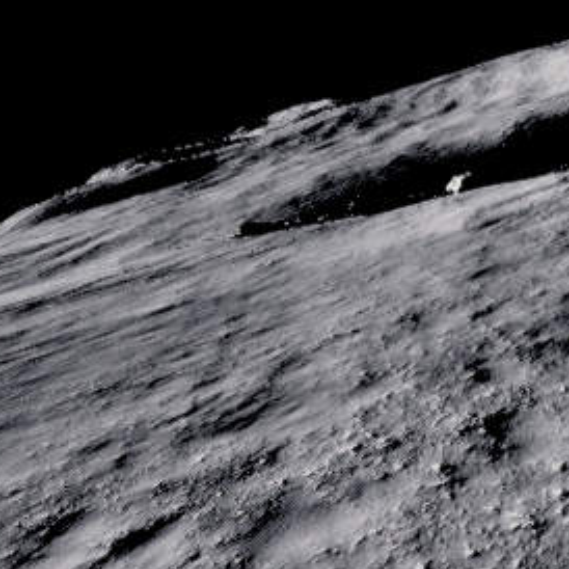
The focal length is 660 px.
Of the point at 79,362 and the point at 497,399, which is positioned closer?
the point at 497,399

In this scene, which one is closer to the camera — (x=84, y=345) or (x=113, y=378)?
(x=113, y=378)

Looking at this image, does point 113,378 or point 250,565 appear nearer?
point 250,565

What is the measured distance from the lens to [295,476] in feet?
19.8

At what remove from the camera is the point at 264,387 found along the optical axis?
8.83 m

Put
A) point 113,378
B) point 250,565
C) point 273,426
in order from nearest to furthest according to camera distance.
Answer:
point 250,565 → point 273,426 → point 113,378

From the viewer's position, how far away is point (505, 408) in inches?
248

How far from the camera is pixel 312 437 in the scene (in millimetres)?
6853

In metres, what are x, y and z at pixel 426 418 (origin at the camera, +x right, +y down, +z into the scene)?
(1.43, 1.34, 6.55)

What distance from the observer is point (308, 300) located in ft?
44.2

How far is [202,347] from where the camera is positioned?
466 inches

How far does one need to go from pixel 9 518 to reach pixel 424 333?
5568 mm

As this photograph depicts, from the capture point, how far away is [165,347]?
12.4m

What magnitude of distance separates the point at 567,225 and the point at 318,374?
24.7ft

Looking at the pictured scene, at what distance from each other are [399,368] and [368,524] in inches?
135

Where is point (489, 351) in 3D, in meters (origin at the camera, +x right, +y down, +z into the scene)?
(2.50, 0.83, 7.97)

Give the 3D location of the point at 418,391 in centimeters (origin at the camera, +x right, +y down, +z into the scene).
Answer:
(150, 120, 734)

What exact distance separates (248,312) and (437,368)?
6592 millimetres

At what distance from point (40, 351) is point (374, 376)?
30.3 ft

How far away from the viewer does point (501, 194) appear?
802 inches

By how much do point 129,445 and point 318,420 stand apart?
2.34 meters

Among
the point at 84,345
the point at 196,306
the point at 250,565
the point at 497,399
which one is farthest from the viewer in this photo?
the point at 196,306

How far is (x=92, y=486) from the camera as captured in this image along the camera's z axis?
7.04 metres
